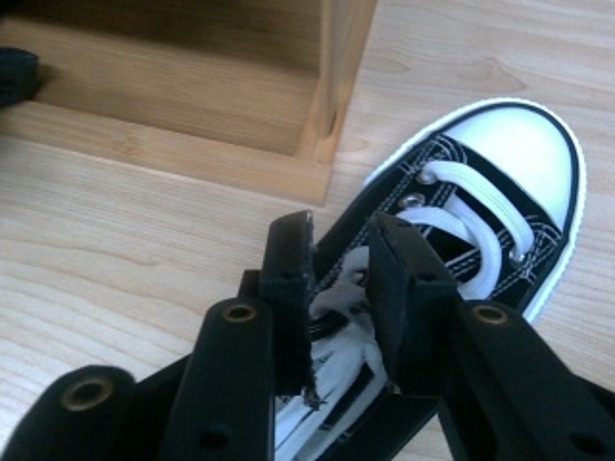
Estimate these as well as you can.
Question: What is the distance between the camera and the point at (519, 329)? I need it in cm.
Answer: 6.8 cm

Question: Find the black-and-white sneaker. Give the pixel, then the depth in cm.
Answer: (485, 206), 15.4 cm

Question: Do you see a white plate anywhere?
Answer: No

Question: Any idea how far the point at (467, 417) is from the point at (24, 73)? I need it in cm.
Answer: 26.4 cm

